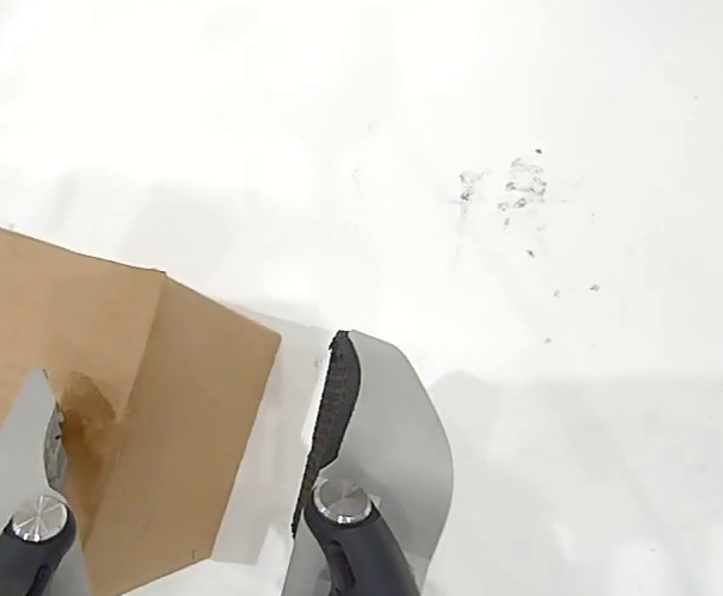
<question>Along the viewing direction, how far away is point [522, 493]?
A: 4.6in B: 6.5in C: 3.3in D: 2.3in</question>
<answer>B</answer>
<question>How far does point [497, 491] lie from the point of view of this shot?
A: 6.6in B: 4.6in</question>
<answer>A</answer>
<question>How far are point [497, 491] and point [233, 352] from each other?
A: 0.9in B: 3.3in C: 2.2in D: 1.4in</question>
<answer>B</answer>
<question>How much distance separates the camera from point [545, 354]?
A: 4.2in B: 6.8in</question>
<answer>B</answer>
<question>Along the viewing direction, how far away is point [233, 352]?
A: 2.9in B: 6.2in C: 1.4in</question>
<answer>B</answer>
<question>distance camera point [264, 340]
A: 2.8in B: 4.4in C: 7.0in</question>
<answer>C</answer>
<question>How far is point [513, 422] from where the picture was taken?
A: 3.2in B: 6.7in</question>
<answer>B</answer>
